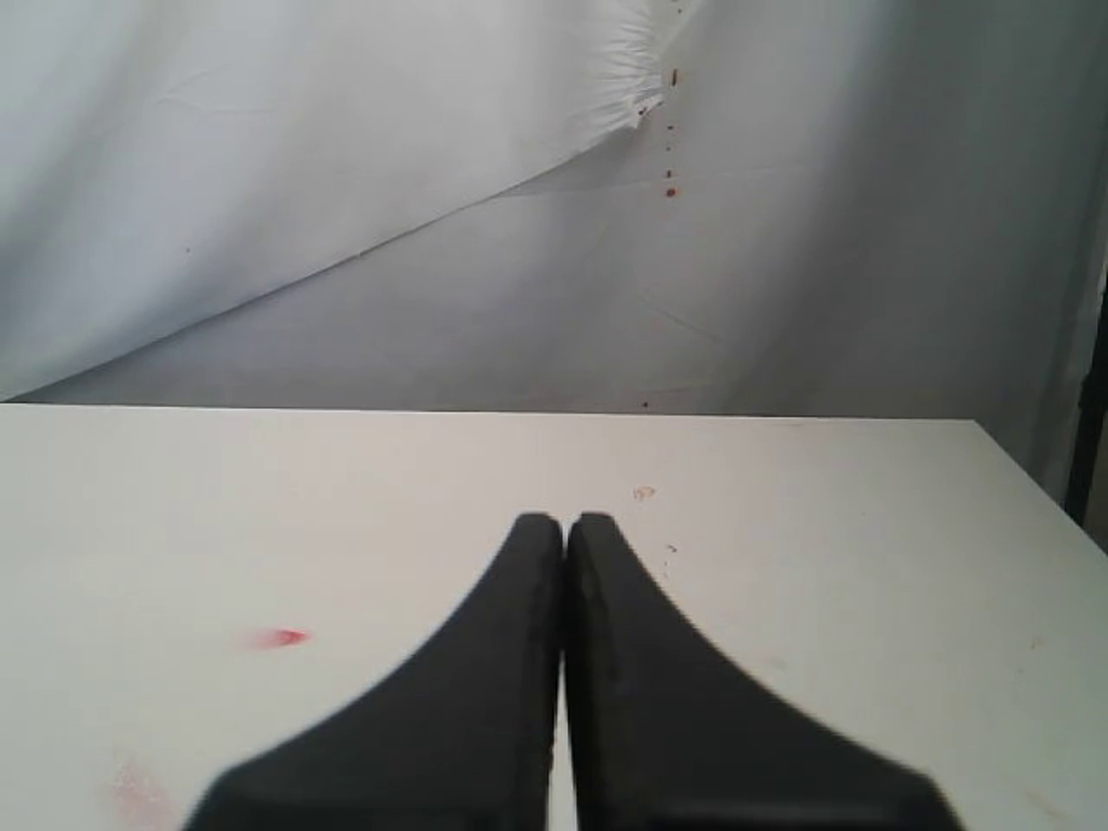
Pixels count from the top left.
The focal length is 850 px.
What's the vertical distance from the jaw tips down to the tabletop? 22.5 cm
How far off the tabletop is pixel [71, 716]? 0.0 cm
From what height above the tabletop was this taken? 30.3 cm
